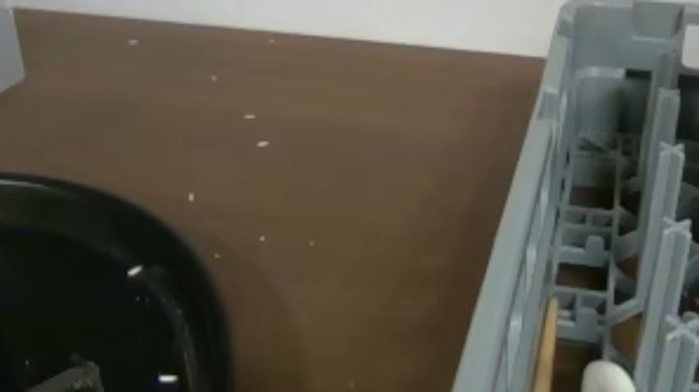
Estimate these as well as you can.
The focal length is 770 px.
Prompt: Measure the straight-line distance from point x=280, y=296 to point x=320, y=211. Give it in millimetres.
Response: 73 mm

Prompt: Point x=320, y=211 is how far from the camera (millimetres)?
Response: 446 mm

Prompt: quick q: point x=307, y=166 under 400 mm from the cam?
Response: no

